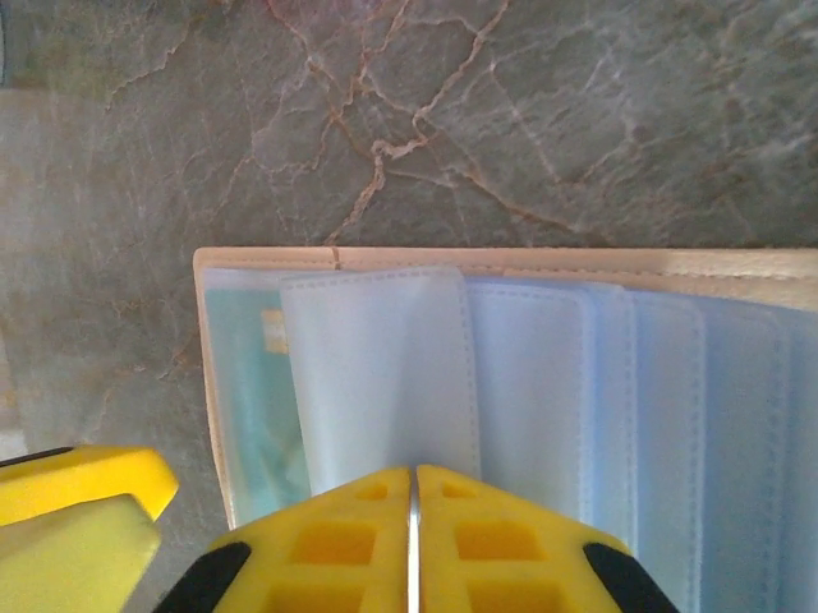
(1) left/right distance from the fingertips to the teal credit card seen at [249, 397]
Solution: 4.4 centimetres left.
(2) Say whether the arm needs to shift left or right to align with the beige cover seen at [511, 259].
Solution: Pretty sure it's right.
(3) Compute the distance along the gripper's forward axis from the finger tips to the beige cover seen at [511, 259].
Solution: 1.1 centimetres or so.
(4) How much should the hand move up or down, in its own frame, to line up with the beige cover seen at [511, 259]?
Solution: Move 4.2 centimetres up.
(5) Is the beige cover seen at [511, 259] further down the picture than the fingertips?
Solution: No.
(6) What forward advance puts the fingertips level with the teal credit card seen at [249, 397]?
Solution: It's 4.0 centimetres.
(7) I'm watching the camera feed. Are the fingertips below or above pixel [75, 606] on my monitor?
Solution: The fingertips appear above pixel [75, 606] in the picture.
